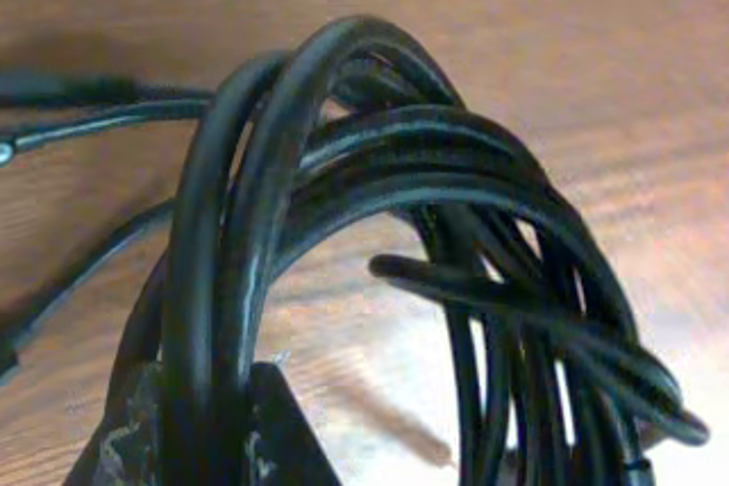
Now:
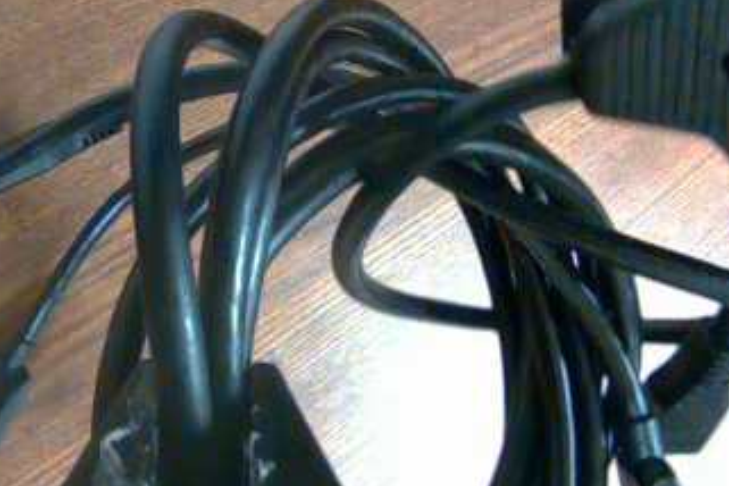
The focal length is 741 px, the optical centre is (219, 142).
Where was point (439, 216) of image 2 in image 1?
hidden
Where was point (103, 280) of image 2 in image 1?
hidden
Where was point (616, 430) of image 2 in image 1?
moved
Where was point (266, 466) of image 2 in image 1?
on the gripper
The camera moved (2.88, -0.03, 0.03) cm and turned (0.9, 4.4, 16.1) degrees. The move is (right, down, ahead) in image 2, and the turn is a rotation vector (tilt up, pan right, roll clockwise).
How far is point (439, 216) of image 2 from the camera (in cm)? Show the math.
Match in image 1: hidden, so can't triangulate
Depth by eye ~ 28.6 cm
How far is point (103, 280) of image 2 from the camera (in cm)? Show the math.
Match in image 1: hidden, so can't triangulate
Depth by eye ~ 23.3 cm
